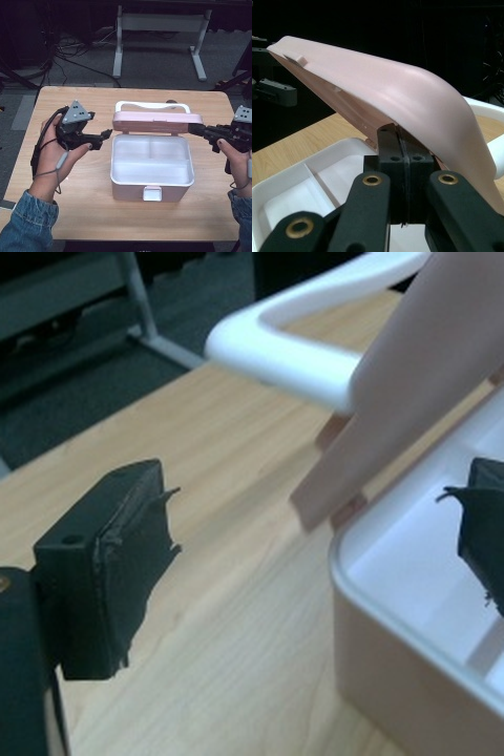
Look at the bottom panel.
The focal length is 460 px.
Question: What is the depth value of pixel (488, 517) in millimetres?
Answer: 91 millimeters

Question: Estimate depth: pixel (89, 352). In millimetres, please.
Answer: 1963 millimeters

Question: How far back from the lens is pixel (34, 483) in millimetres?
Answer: 440 millimeters

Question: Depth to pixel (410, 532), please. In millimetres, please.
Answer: 219 millimeters

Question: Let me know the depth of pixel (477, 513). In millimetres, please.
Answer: 95 millimeters

